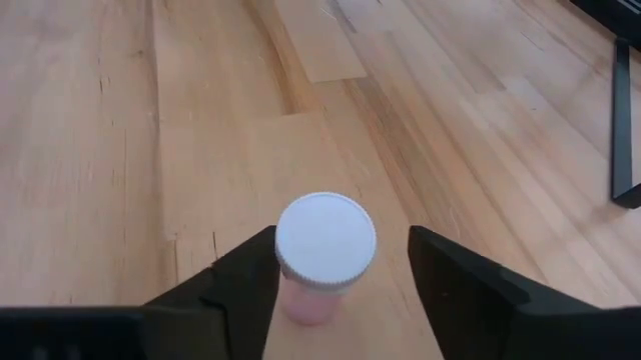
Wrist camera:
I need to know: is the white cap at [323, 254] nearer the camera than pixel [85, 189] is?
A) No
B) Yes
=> B
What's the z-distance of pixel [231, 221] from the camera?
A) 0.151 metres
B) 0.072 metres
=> A
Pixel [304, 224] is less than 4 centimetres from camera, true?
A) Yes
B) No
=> B
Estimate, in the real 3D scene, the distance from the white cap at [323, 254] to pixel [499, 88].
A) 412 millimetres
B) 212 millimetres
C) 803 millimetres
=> B
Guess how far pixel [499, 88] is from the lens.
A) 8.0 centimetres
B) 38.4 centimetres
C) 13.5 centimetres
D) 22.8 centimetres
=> D
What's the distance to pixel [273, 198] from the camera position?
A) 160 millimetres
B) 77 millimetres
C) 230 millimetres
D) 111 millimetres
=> A
